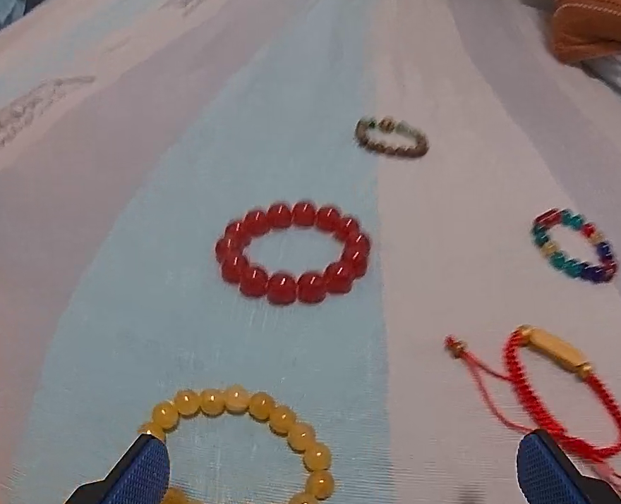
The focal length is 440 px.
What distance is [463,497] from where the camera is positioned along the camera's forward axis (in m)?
0.13

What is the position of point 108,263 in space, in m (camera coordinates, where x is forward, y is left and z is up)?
(0.209, 0.105, -0.003)

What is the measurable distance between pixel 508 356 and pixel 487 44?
0.67 meters

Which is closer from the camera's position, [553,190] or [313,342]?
[313,342]

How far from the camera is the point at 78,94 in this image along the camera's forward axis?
414 mm

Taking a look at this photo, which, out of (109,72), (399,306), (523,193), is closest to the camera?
(399,306)

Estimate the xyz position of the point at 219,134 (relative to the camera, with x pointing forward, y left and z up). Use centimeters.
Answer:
(32.1, 7.0, 9.2)

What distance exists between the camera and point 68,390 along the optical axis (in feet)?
0.51

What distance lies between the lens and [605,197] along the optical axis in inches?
12.01

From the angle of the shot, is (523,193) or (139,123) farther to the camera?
(139,123)

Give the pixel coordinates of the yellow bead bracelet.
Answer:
(240,462)

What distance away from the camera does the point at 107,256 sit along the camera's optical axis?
213 mm

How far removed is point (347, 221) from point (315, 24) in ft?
1.73

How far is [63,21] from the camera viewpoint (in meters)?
0.70

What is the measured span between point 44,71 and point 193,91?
0.31 metres

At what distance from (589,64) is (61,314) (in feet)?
2.96

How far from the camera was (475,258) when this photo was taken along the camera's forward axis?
8.90 inches

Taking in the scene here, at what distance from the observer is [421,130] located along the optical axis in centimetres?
35.1
